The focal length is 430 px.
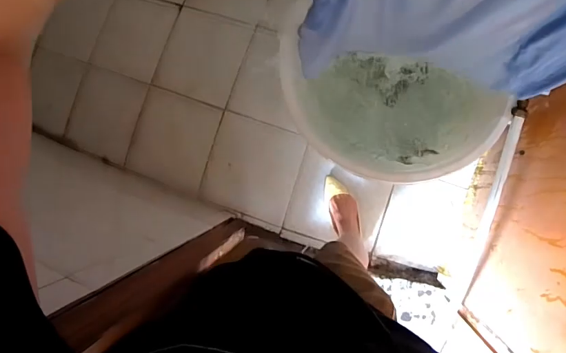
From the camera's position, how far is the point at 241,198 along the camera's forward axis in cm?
137.0

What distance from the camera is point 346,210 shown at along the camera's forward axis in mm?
1250

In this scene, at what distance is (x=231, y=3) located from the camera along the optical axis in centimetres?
136.3

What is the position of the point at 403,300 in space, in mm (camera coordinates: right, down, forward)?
(357, 387, 1236)

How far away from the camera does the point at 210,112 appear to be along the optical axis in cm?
141.1

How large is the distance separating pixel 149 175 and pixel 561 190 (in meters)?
1.25

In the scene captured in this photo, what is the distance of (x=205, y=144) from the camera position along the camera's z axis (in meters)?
1.42

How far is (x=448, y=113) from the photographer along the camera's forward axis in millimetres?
838

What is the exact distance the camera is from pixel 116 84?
1.39m

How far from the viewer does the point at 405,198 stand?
4.341 ft

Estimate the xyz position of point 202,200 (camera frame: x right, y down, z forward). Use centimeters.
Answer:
(-27.1, 8.0, 141.1)

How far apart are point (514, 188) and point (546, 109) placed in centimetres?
19.8

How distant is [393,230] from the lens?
1.32m

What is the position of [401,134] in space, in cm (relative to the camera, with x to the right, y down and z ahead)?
(26.0, -9.3, 90.3)
